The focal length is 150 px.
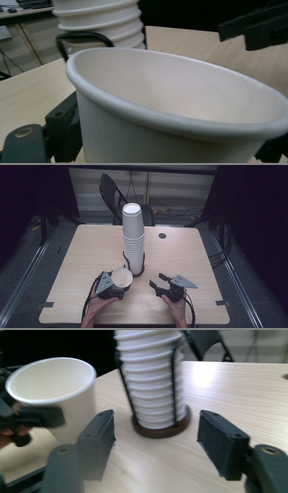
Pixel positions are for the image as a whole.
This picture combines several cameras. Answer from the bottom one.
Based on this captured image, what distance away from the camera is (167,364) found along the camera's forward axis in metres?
0.183

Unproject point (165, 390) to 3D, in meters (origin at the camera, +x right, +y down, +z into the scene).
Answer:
(0.029, -0.028, 0.201)

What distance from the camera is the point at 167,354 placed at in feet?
0.580

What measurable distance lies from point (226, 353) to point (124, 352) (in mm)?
1039

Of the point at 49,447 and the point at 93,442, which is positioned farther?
the point at 49,447

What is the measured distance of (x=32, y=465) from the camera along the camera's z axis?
0.235 m

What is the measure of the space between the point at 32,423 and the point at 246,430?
0.857 ft

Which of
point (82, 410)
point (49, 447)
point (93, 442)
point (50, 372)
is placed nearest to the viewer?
point (93, 442)

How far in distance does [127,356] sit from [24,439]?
0.646ft

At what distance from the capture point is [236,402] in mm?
274

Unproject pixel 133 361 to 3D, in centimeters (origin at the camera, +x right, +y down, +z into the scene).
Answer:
(-1.2, -6.1, 18.5)

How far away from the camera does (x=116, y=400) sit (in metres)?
0.375

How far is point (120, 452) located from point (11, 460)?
19.2 centimetres

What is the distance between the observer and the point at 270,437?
0.638 ft

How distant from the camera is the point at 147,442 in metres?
0.230

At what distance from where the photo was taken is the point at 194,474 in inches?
6.76

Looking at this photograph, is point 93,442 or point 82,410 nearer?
point 93,442
